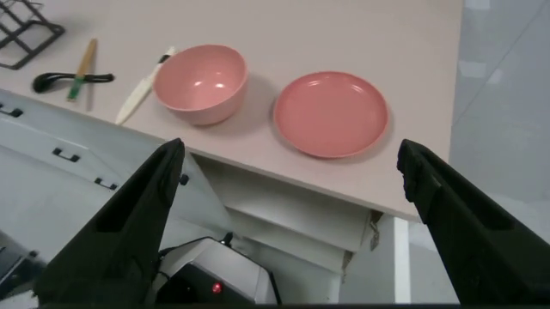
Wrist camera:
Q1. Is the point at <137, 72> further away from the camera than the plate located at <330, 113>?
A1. Yes

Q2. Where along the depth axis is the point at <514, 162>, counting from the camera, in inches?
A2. 38.5

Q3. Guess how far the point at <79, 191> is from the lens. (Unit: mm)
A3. 1382

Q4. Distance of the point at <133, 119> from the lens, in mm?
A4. 459

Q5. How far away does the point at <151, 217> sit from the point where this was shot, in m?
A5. 0.089

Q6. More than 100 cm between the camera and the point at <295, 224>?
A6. No

